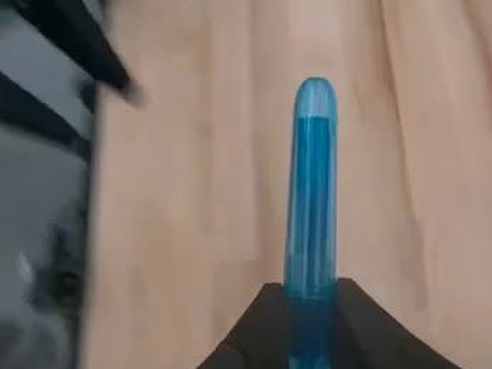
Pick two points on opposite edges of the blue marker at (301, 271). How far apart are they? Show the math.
Physical size ~ 1.1 cm
Edge pixels: (284, 271), (334, 272)
Size in the image = sqrt((334 - 284)**2 + (272 - 271)**2) = 50 px
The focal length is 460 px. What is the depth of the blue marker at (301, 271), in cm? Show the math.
Distance = focal length * physical size / size in the image = 460 * 1.1 / 50 = 10.1 cm
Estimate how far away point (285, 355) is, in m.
0.069
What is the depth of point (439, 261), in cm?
35.8
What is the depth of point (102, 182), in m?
0.517
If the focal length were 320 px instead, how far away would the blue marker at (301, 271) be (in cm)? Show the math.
Distance = focal length * physical size / size in the image = 320 * 1.1 / 50 = 7.0 cm
